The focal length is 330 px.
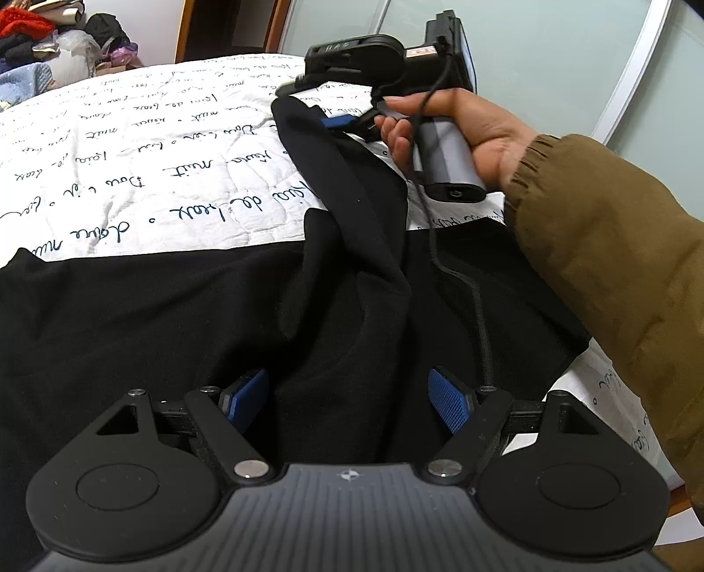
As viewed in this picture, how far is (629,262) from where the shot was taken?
0.130 m

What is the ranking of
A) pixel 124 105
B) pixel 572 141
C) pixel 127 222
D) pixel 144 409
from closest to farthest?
pixel 144 409 → pixel 572 141 → pixel 127 222 → pixel 124 105

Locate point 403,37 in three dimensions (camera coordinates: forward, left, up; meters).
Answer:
(0.724, -0.155, 0.731)

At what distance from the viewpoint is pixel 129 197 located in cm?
20.4

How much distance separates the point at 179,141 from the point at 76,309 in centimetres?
21.7

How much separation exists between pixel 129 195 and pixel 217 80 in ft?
1.140

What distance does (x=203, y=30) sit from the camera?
2.037 m

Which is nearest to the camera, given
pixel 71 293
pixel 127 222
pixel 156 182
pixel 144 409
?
pixel 144 409

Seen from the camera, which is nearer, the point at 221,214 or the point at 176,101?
the point at 221,214

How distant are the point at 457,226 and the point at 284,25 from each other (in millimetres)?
1661

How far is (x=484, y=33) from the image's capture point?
21.15 inches

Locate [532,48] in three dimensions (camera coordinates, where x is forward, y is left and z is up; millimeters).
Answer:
(467, -385, 516)

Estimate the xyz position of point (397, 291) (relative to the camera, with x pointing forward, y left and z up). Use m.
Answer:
(0.183, -0.027, 0.001)

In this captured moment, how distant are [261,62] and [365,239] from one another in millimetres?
572

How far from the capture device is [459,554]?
0.037 meters

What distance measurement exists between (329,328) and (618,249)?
16.6 centimetres

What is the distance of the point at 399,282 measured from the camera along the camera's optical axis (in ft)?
0.602

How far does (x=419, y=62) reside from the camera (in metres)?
0.203

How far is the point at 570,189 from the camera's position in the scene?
153 millimetres

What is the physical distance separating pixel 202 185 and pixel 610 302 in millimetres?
296

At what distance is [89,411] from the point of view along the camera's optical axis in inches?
4.16

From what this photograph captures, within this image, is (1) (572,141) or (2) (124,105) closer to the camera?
(1) (572,141)

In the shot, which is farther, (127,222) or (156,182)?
(156,182)
